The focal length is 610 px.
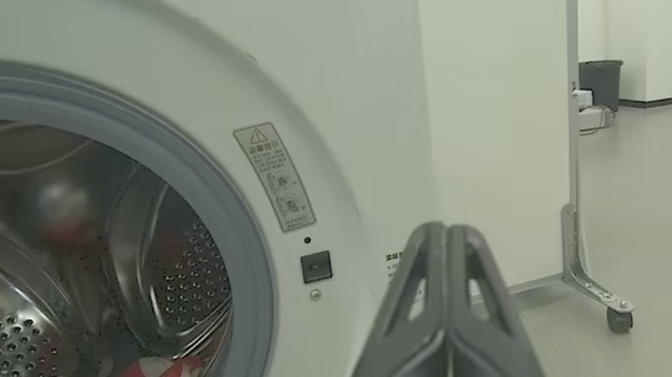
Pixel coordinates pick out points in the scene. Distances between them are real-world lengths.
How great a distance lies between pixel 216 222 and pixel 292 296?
7.2 cm

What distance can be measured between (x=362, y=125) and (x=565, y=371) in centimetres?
75.8

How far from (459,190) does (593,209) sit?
729mm

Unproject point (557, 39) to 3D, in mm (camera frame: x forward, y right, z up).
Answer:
(1003, 381, 253)

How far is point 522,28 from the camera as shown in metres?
0.976

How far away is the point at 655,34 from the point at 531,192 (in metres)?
1.894

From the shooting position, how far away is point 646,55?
2.537 meters

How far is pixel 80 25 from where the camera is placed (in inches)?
13.13

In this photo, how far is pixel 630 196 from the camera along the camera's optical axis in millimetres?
1640

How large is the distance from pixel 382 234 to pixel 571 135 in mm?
783

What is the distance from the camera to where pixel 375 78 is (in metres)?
0.380

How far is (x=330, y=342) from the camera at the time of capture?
42.8 centimetres

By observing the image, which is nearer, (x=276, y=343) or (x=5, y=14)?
(x=5, y=14)

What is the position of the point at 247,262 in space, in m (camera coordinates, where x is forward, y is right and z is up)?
(0.399, -0.052, -0.046)

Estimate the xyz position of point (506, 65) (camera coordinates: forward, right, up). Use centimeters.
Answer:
(98.9, 28.4, 20.2)

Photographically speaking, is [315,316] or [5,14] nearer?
[5,14]

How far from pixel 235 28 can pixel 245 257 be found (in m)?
0.140

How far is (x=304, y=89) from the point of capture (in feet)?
1.204

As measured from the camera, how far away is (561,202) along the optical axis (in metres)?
1.106

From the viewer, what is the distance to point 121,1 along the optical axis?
0.336 m
